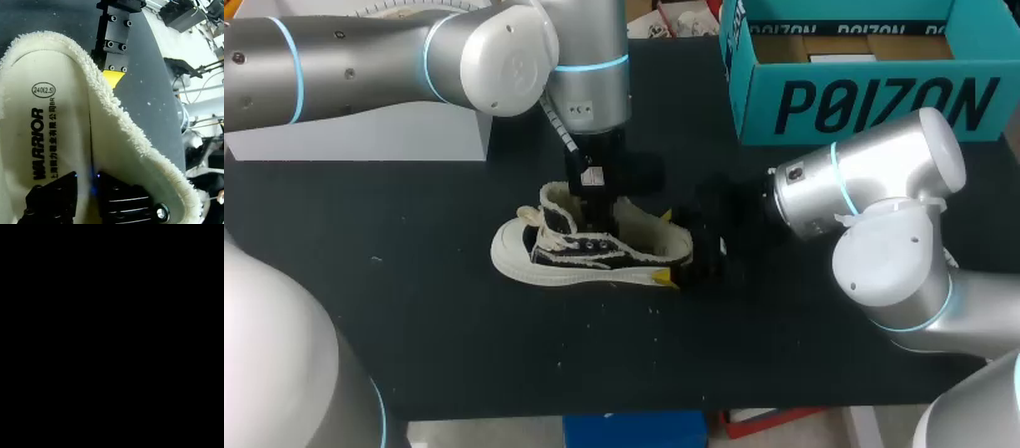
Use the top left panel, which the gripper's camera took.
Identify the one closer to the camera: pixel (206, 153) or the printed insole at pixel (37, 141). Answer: The closer one is the printed insole at pixel (37, 141).
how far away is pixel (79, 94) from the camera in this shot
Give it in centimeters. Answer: About 10.4 centimeters.
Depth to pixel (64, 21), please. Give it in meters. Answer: The depth is 0.151 meters.
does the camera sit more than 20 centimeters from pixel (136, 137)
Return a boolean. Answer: false
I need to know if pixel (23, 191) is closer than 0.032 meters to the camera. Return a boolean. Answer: false
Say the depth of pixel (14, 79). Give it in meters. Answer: Around 0.084 meters.
